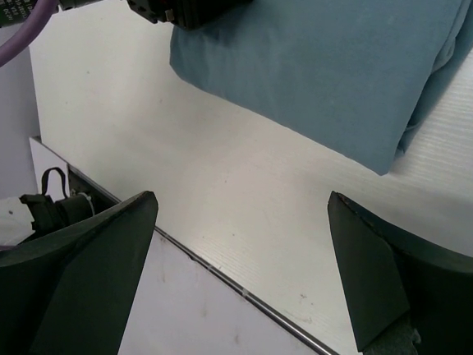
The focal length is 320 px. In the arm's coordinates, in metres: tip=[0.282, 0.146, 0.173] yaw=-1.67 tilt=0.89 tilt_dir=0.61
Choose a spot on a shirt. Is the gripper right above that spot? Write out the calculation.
Shirt: pixel (337, 51)
Going straight down, the gripper lands at: (357, 149)
Gap right in the picture ≈ -0.020 m
Gap up in the picture ≈ 0.074 m
Picture right, in the arm's axes = (cos(yaw), sin(yaw)) = (cos(-1.67), sin(-1.67)) = (-0.099, -0.995)
Picture up, in the arm's axes = (-sin(yaw), cos(yaw)) = (0.995, -0.099)
Move = gap right * picture right + gap up * picture up = -0.020 * (-0.099, -0.995) + 0.074 * (0.995, -0.099) = (0.076, 0.013) m
New position = tip + move = (0.282, 0.146) + (0.076, 0.013) = (0.358, 0.159) m
Length of the move = sqrt(0.076^2 + 0.013^2) = 0.077 m
Lined up (within 0.02 m)? 0.077 >= 0.02, so no
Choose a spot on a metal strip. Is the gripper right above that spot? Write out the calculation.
Metal strip: pixel (238, 289)
Going straight down, the gripper lands at: (357, 149)
Gap right in the picture ≈ -0.151 m
Gap up in the picture ≈ -0.213 m
Picture right, in the arm's axes = (cos(yaw), sin(yaw)) = (cos(-1.67), sin(-1.67)) = (-0.099, -0.995)
Picture up, in the arm's axes = (-sin(yaw), cos(yaw)) = (0.995, -0.099)
Move = gap right * picture right + gap up * picture up = -0.151 * (-0.099, -0.995) + (-0.213) * (0.995, -0.099) = (-0.197, 0.171) m
New position = tip + move = (0.282, 0.146) + (-0.197, 0.171) = (0.085, 0.317) m
Length of the move = sqrt((-0.197)^2 + 0.171^2) = 0.261 m
Lined up (within 0.02 m)? 0.261 >= 0.02, so no
